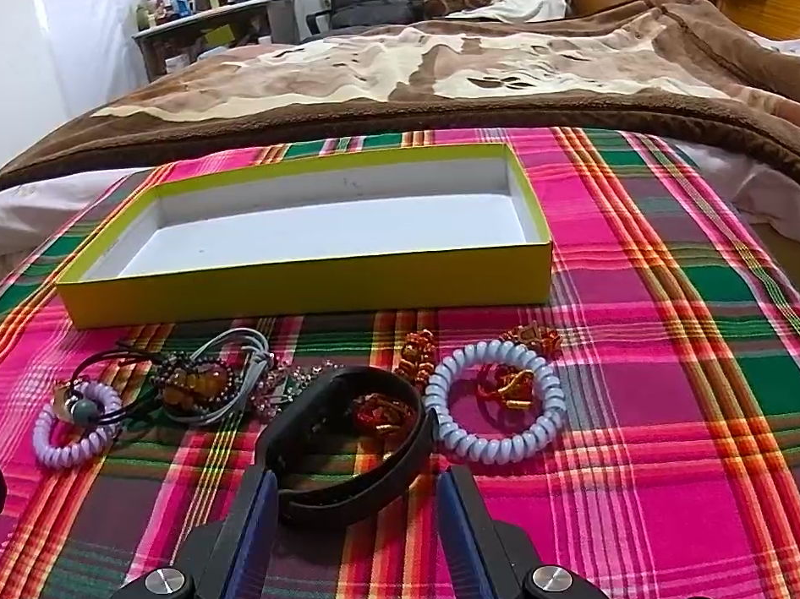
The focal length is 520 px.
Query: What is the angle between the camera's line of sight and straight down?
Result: 55 deg
